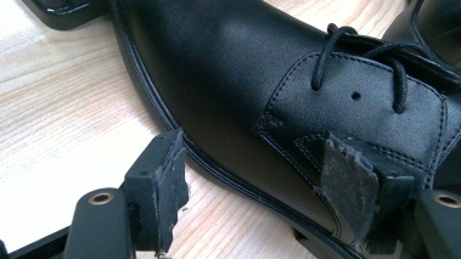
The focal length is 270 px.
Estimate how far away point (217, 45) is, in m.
0.118
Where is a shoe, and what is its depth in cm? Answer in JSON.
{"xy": [322, 117], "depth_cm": 9.7}
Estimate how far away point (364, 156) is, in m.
0.079
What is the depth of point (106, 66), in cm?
16.9
